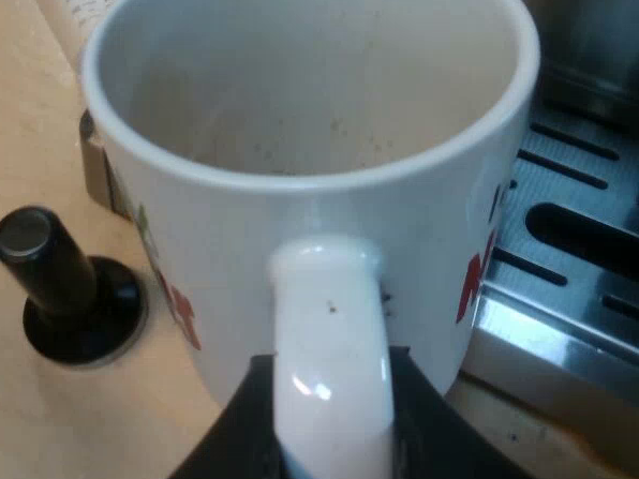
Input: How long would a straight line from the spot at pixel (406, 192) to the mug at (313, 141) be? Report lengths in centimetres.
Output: 8.0 cm.
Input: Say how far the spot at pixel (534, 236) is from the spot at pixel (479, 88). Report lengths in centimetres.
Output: 12.3 cm.
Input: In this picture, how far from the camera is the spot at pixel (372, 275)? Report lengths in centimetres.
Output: 9.9 cm.
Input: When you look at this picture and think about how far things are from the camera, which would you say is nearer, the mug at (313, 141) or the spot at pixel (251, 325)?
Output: The spot at pixel (251, 325).
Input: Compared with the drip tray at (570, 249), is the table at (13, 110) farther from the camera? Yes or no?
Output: Yes.
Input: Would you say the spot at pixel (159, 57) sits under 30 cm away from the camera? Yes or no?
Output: Yes.
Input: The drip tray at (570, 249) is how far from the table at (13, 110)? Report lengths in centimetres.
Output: 29.4 cm.
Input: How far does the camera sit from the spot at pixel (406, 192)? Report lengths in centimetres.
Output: 9.9 cm.
